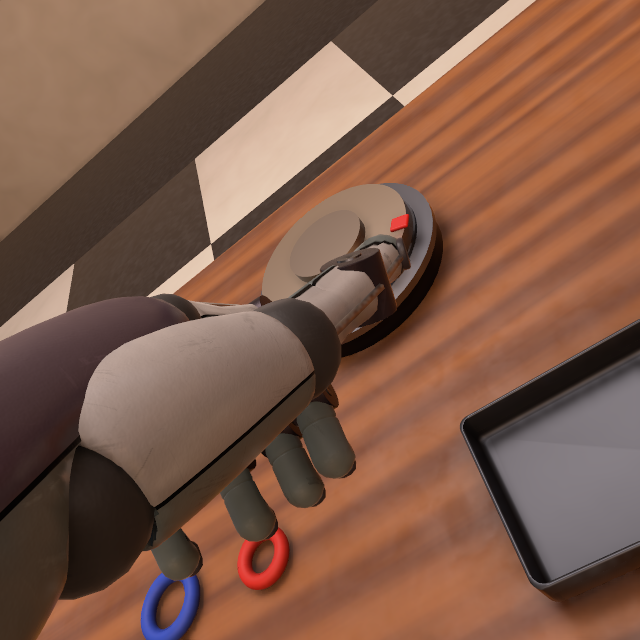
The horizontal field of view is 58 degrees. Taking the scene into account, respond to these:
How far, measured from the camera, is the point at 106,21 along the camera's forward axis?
4.39 meters

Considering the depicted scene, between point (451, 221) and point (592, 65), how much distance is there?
21.2 cm

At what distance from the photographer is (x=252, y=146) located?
9.673ft

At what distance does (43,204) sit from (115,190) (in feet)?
4.74

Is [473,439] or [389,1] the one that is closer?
[473,439]

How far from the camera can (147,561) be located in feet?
1.79

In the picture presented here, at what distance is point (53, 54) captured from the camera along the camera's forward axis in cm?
443.4

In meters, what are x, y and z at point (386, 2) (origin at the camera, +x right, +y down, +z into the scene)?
(0.344, -1.643, 2.993)

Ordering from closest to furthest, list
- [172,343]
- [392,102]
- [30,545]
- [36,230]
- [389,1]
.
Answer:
[30,545]
[172,343]
[392,102]
[389,1]
[36,230]

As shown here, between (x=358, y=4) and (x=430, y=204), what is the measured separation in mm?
3164

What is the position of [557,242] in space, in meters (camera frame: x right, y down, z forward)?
(0.195, -0.064, 0.474)

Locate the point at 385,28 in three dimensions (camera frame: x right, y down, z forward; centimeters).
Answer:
(31.8, -141.6, 281.0)

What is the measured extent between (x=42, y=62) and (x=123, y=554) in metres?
5.25

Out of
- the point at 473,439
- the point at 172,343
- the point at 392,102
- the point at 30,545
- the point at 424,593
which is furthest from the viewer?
the point at 392,102

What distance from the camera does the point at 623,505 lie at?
333mm

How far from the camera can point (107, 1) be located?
4.31 metres

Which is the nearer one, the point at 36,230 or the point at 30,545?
the point at 30,545

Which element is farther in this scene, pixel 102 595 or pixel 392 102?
pixel 392 102

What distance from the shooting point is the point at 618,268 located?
42.7 cm

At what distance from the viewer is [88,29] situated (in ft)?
14.41

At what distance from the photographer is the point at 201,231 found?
2722 millimetres

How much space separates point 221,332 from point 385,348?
1.398 feet

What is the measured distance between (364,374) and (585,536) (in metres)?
0.23
